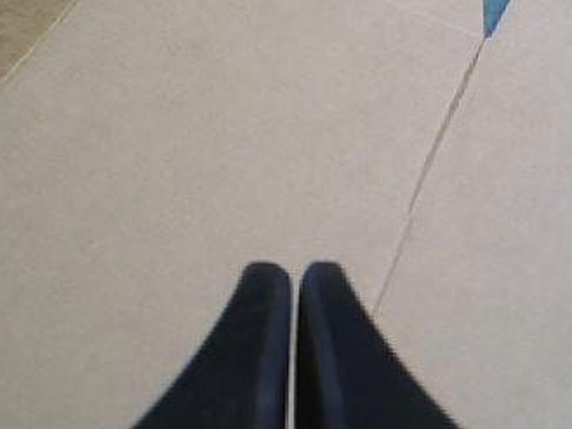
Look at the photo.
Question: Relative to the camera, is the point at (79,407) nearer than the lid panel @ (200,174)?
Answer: yes

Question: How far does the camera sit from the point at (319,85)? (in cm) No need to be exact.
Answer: 38 cm

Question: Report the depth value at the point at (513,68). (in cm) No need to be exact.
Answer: 39 cm

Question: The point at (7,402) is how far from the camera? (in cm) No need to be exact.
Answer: 30 cm

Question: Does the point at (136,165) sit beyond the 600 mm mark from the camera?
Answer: no

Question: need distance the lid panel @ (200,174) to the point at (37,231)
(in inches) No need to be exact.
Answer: 3 in

